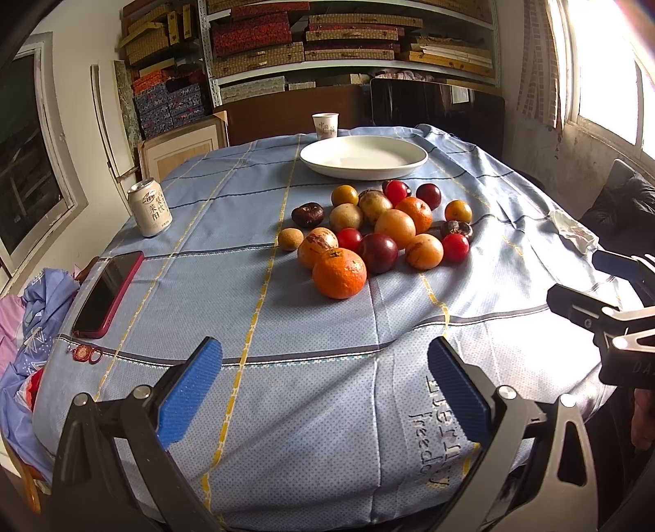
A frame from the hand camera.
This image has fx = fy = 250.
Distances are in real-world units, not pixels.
> What distance is there between the point at column 193, row 321 and the point at column 471, row 165? Tell me briefly.
61.1 centimetres
> With the point at column 193, row 321 as zero, what's the depth of the point at column 306, row 107? Tell me briefly.
Looks like 103.1 centimetres.
> How far does the point at column 312, row 164 lie from the point of view of this shot? Tell me briefly.
Depth: 41.2 centimetres.
> Where along the depth axis is the point at column 115, row 259, counting from the camera? Tell me briefly.
Close to 30.7 centimetres.
> How far from the point at column 306, row 107 is the point at column 312, row 164? Answer in a sentence.
The distance is about 113.6 centimetres.
> From this vantage point, how far off is the point at column 471, row 165? Tell me briefly.
Roughly 47.7 centimetres.
